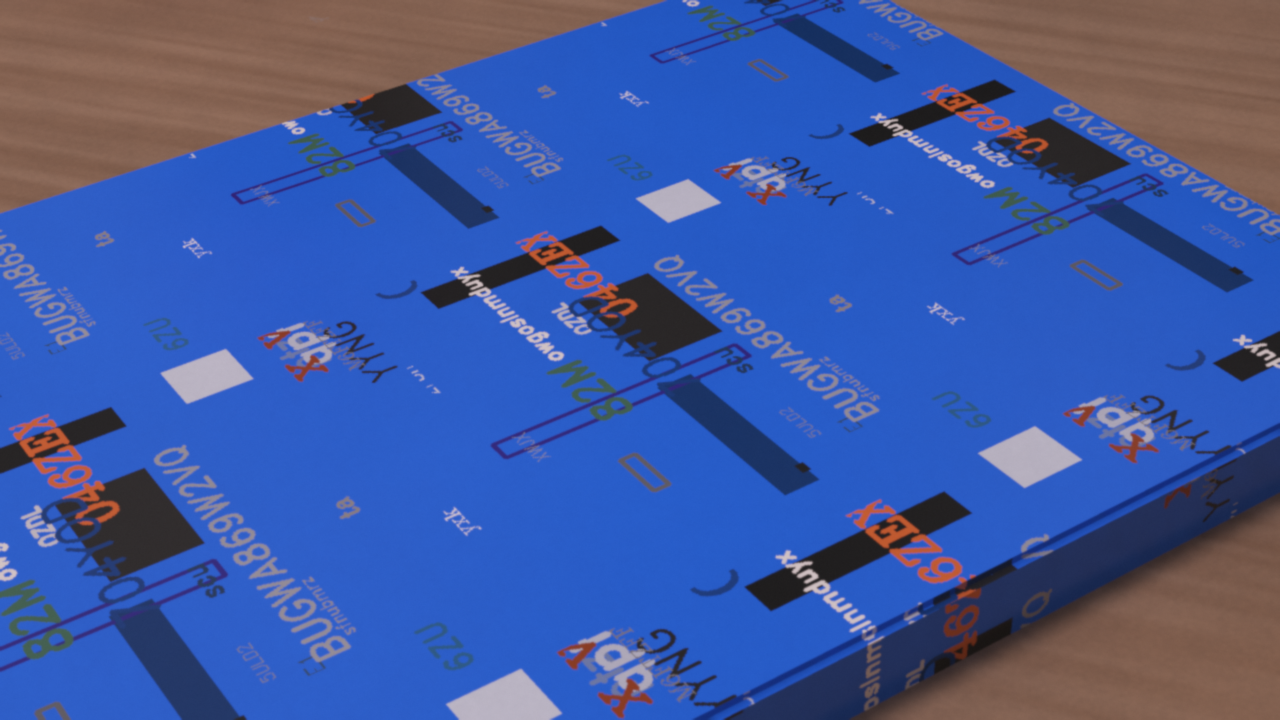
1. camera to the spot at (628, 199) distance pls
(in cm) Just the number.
30.8
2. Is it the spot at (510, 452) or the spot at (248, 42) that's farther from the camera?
spot at (248, 42)
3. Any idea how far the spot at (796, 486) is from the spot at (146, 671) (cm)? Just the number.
7.7
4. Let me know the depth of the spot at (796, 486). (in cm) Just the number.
25.3
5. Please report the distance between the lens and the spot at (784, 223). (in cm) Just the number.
30.2
